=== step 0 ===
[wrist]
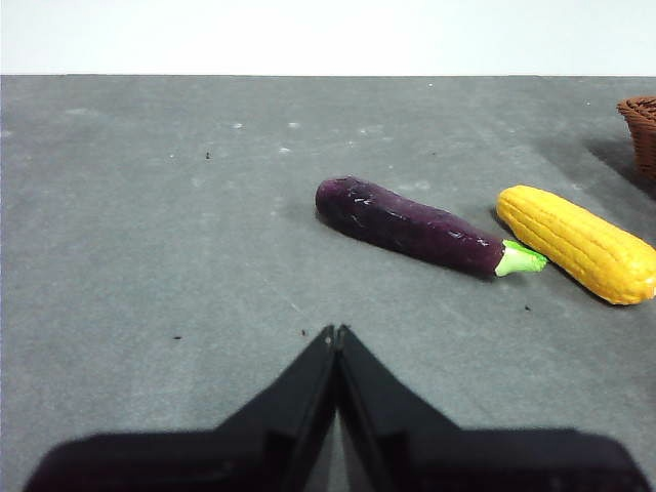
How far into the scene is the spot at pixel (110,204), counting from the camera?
379 millimeters

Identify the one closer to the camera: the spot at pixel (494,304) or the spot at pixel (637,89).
the spot at pixel (494,304)

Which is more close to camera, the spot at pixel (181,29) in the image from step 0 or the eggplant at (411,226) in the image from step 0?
the eggplant at (411,226) in the image from step 0

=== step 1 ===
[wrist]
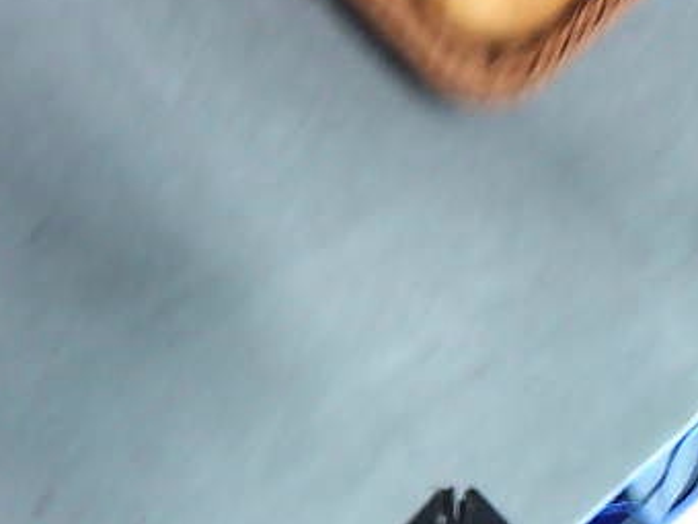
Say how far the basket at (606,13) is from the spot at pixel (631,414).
194 millimeters

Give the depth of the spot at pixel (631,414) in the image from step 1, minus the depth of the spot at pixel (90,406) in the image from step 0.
204 millimeters

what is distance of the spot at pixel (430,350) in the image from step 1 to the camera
434 millimeters

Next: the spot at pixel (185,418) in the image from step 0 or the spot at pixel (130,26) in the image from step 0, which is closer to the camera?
the spot at pixel (185,418) in the image from step 0

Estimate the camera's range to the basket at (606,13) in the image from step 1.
450 millimeters

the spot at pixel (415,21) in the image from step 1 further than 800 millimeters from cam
no

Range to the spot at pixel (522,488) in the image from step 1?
413 millimeters

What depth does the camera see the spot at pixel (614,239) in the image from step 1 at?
466 millimeters

